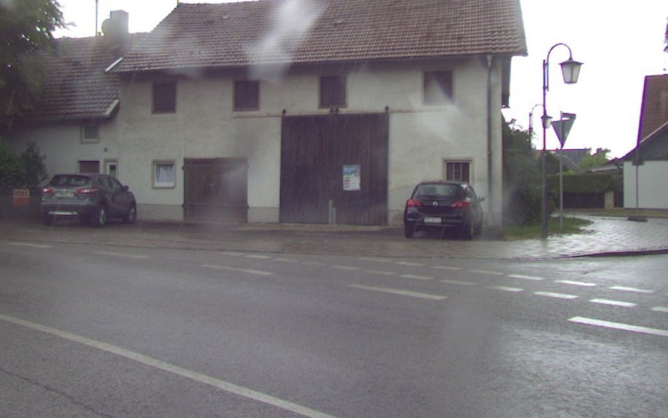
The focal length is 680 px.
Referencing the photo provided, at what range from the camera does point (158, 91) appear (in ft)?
77.6

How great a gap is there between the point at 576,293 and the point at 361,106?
14.0 meters

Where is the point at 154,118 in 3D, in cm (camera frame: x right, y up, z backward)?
(-646, 314, -2362)

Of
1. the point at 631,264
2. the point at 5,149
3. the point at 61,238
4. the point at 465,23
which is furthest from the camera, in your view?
the point at 465,23

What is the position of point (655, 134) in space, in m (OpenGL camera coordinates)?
(17.90, 4.12, -39.94)

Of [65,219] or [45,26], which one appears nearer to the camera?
[65,219]

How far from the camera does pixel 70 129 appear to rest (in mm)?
24398

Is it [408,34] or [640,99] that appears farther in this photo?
[640,99]

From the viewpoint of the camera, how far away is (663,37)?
36.7 metres

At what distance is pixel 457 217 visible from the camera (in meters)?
16.8

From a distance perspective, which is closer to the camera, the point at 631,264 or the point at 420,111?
the point at 631,264

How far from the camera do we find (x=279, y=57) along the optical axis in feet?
73.0

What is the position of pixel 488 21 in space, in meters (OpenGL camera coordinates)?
(5.01, 5.99, -22.49)

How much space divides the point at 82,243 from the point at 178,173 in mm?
8288

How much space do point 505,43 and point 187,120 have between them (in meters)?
10.8

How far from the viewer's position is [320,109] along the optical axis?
22371mm

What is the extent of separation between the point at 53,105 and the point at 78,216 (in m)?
8.17

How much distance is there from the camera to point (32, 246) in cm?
1440

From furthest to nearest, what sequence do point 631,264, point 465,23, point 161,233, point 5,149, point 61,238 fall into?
point 465,23, point 5,149, point 161,233, point 61,238, point 631,264

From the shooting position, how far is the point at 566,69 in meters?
16.7

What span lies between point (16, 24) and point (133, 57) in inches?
213

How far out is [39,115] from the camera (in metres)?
24.2

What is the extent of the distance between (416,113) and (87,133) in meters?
12.1
